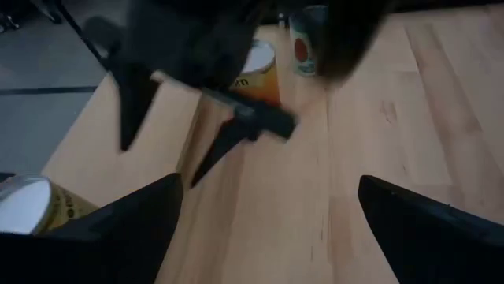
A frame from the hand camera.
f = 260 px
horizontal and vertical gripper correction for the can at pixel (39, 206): 6.5 in to the left, then 1.9 in down
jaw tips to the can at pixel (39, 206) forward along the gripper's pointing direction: 2.3 in
